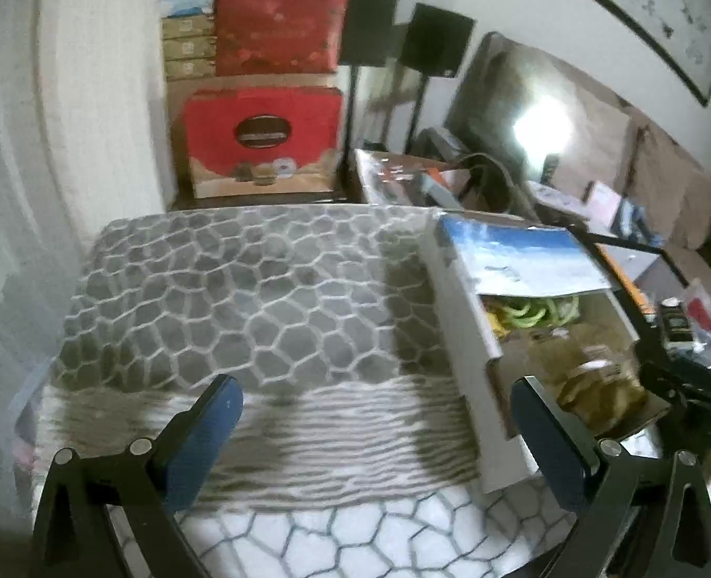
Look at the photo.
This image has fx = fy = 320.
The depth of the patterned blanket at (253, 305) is 27 centimeters.
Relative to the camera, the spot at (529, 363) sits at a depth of 19 centimeters.
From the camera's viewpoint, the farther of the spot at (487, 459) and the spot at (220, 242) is the spot at (220, 242).
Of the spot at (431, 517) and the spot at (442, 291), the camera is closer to the spot at (431, 517).
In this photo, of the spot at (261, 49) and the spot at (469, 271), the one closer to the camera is the spot at (469, 271).
